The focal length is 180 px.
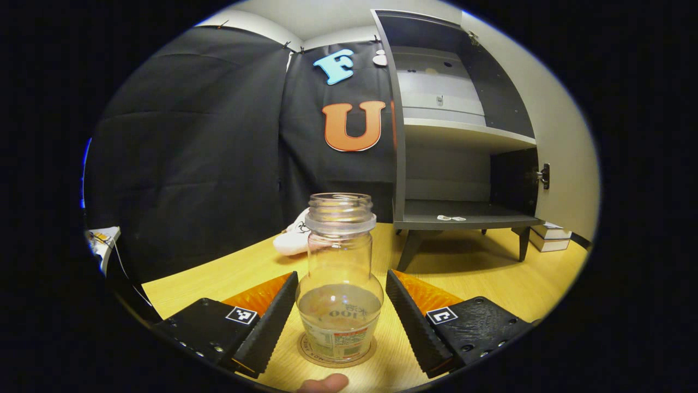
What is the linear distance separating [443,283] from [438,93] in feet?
2.026

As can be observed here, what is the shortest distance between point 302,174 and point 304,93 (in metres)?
0.508

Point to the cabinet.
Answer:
(463, 159)

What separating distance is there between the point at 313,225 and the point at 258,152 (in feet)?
2.627

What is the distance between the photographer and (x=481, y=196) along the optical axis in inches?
16.40

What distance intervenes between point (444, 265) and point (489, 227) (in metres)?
0.134

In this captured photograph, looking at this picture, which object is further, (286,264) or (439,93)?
(439,93)

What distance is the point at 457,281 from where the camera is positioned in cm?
23.1

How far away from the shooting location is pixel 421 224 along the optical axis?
0.810 feet

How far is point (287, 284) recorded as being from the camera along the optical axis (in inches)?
4.43

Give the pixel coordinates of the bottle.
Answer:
[340, 284]

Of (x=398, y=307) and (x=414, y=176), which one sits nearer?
(x=398, y=307)

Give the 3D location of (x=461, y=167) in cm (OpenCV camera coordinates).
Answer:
(33.1, -10.6, 42.4)

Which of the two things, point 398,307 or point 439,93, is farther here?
point 439,93

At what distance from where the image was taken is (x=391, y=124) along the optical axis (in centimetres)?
64.0

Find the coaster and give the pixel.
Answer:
(337,362)

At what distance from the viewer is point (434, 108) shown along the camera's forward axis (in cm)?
44.3

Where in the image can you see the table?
[491,278]

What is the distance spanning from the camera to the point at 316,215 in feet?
0.309

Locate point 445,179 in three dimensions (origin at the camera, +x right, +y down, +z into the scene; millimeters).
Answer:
(281, -63, 445)

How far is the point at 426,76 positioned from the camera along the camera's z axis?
424mm
